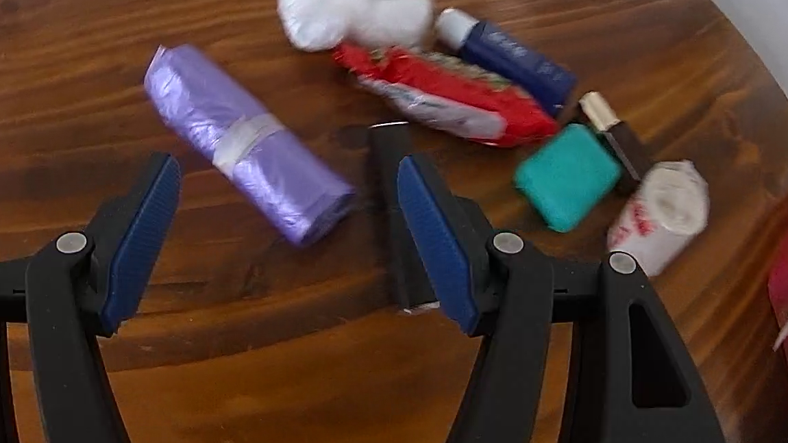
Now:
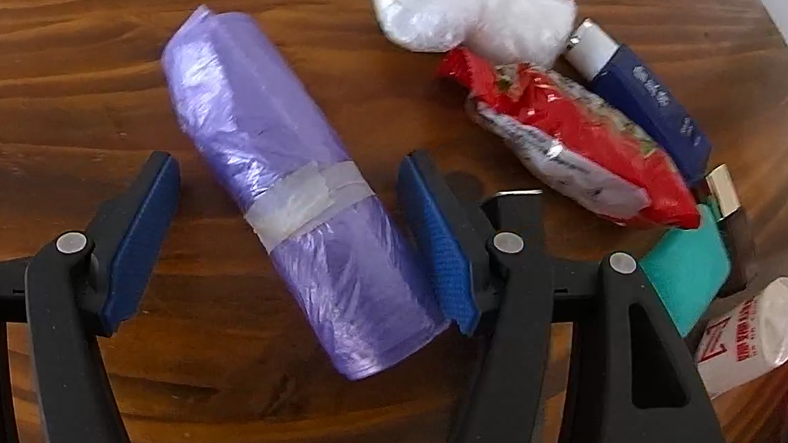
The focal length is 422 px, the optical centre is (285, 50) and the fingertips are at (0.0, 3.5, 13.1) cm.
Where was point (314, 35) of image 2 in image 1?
[249, 53]
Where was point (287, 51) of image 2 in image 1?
[230, 65]
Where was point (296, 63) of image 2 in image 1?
[236, 72]
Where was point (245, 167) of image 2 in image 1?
[205, 131]
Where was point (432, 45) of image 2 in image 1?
[323, 45]
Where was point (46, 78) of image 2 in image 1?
[68, 106]
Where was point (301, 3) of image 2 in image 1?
[240, 33]
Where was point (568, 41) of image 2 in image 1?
[432, 25]
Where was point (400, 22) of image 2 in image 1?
[301, 33]
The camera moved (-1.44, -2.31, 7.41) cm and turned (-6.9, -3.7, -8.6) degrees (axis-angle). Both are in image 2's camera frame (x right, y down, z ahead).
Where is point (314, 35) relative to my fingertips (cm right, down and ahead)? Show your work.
Same point in image 1: (249, 53)
Lens distortion: small
With the camera's turn undone = (249, 53) rotated by (6.9, 3.7, 8.6) degrees = (280, -1)
Disparity in y = -1 − 35 = -36 px
Pixels from centre = -1 − 50 = -51 px
Depth = (focal length × move down − pixels from centre × move ahead) ÷ disparity = (422 × (-2.31) − (-51) × 7.41) ÷ (-36) = (-974.82 − (-377.91)) ÷ (-36) = -596.91 ÷ (-36) = 16.6 cm
Right of the camera = (x − centre x) × depth ÷ focal length = (314 − 285) × 16.6 ÷ 422 = 1.1 cm
Down from the camera = (y − centre y) × depth ÷ focal length = (35 − 50) × 16.6 ÷ 422 = -0.6 cm
From the fingertips = (right, down, depth) − fingertips = (1.1, -0.6, 16.6) − (0.0, 3.5, 13.1) = (1.1, -4.1, 3.5) cm
Between the fingers? no
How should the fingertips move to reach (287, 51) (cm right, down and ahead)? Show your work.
Same point in image 1: (230, 65)
Lens distortion: small
With the camera's turn undone = (230, 65) rotated by (6.9, 3.7, 8.6) degrees = (259, 8)
Disparity in y = 8 − 51 = -43 px
Pixels from centre = 8 − 50 = -42 px
Depth = (focal length × move down − pixels from centre × move ahead) ÷ disparity = (422 × (-2.31) − (-42) × 7.41) ÷ (-43) = (-974.82 − (-311.22)) ÷ (-43) = -663.6 ÷ (-43) = 15.4 cm
Right of the camera = (x − centre x) × depth ÷ focal length = (287 − 285) × 15.4 ÷ 422 = 0.1 cm
Down from the camera = (y − centre y) × depth ÷ focal length = (51 − 50) × 15.4 ÷ 422 = 0.0 cm
From the fingertips = (right, down, depth) − fingertips = (0.1, 0.0, 15.4) − (0.0, 3.5, 13.1) = (0.1, -3.5, 2.3) cm
Between the fingers? no
